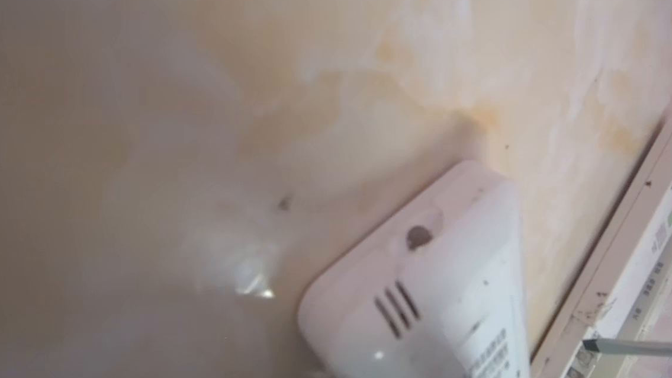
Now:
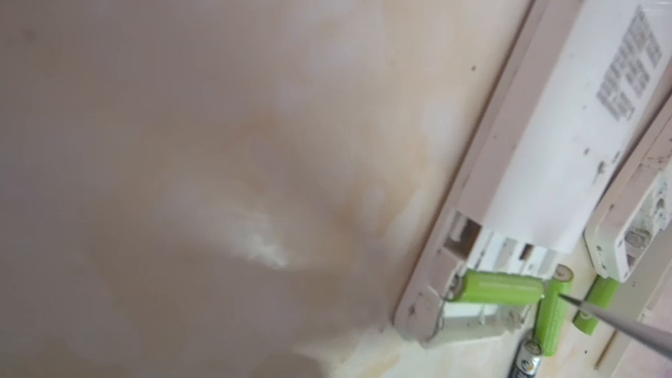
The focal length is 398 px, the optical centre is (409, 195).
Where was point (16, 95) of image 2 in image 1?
out of view
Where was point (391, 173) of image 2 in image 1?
out of view
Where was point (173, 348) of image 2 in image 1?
out of view
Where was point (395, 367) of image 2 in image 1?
out of view
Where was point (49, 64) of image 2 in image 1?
out of view
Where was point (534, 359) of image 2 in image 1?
out of view
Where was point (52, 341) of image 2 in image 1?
out of view
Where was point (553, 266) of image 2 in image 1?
out of view
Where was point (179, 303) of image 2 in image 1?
out of view
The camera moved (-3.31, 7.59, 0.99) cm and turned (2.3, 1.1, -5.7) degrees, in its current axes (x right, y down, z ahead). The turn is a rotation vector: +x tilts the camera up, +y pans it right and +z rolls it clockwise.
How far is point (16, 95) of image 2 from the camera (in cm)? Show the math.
In image 1: out of view, so can't triangulate
Estimated depth: about 4.3 cm
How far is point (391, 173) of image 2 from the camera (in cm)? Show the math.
In image 1: out of view, so can't triangulate
Estimated depth: about 8.4 cm
